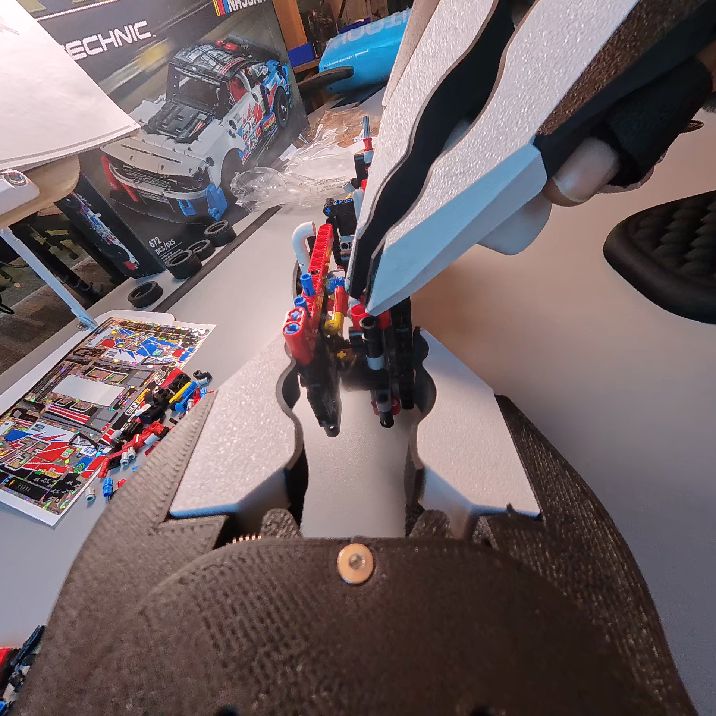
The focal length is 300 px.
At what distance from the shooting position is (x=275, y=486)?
0.067m

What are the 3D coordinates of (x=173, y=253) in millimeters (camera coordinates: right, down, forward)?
(-289, -163, 471)

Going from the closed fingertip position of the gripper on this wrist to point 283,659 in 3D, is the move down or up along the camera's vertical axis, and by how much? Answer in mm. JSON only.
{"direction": "down", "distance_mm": 55}

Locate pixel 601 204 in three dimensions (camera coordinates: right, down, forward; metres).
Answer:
(0.235, -0.148, 0.290)

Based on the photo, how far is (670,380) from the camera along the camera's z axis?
0.556 ft

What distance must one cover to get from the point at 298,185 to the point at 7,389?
43.2 centimetres

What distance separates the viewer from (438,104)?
95mm

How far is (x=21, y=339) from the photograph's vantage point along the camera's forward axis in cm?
214.7

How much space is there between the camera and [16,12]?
28.0 cm

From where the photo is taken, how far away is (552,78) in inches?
2.78

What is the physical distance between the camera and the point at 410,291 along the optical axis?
104 millimetres

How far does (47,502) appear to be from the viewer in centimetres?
22.6

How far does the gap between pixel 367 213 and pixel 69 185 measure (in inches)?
13.67

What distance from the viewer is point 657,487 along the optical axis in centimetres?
14.0

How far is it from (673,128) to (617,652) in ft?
0.376

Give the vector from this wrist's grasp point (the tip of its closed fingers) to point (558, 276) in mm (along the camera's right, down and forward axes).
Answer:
(163, -52, 92)

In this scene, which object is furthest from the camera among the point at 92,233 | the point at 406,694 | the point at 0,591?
the point at 92,233

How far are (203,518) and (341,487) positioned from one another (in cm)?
12.9

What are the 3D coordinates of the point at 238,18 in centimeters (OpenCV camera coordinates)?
(-17.2, -49.0, 43.3)

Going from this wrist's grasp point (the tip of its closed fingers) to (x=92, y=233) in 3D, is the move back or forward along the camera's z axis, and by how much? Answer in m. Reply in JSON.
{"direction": "forward", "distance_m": 0.272}

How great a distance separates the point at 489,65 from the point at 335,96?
1.046 metres

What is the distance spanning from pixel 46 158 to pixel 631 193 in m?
0.537

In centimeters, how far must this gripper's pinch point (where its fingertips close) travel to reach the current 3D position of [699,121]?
49.5

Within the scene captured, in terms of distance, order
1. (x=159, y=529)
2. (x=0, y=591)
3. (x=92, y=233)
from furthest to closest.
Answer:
(x=92, y=233), (x=0, y=591), (x=159, y=529)

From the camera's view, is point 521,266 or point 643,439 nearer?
point 643,439

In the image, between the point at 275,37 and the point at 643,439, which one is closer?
the point at 643,439
